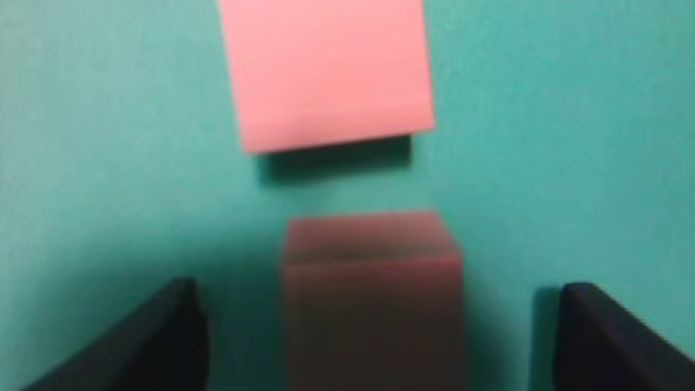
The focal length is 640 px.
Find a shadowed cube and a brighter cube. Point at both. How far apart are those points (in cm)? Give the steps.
Shadowed cube: pixel (375, 321), depth ≈ 10.3 cm
Brighter cube: pixel (323, 41), depth ≈ 9.6 cm
Gap across the image ≈ 4.4 cm
Depth gap = 10.3 - 9.6 = 0.7 cm
Total distance = √(gap across the image² + depth gap²) = √(4.4² + 0.7²) = 4.5 cm
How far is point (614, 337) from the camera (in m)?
0.10
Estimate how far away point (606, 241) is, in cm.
13.6
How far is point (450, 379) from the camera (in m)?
0.10
